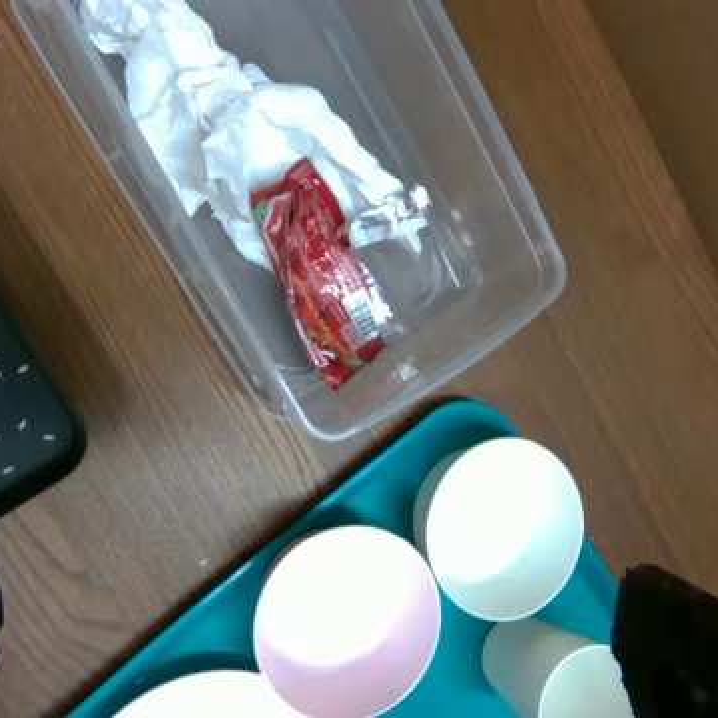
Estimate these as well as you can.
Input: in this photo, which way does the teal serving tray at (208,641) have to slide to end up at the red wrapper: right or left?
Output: Right
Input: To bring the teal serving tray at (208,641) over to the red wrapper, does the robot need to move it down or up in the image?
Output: Up
